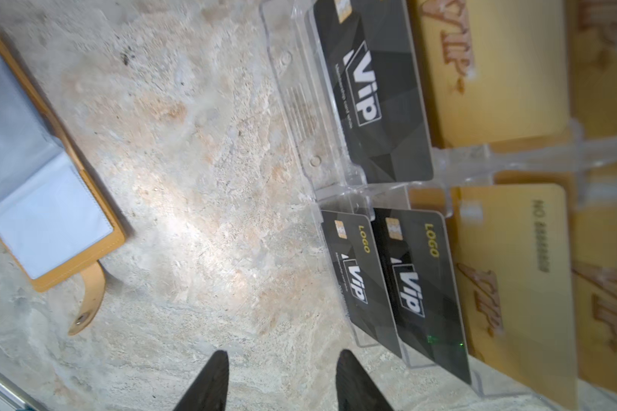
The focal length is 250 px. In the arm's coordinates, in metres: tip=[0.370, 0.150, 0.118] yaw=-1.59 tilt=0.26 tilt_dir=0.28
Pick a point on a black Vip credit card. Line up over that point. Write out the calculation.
Black Vip credit card: pixel (358, 10)
Where the gripper would land: (290, 255)
Offset right in the picture ≈ 0.029 m
Offset up in the picture ≈ 0.128 m
Picture right, in the arm's axes = (cos(yaw), sin(yaw)) = (cos(-1.59), sin(-1.59)) = (-0.019, -1.000)
Picture up, in the arm's axes = (-sin(yaw), cos(yaw)) = (1.000, -0.019)
Move = offset right × picture right + offset up × picture up = 0.029 × (-0.019, -1.000) + 0.128 × (1.000, -0.019) = (0.127, -0.031) m
New position = tip + move = (0.370, 0.150) + (0.127, -0.031) = (0.497, 0.119) m
Distance to move = √(0.127² + (-0.031)²) = 0.131 m
Lined up already (within 0.02 m)? 0.131 ≥ 0.02, so no
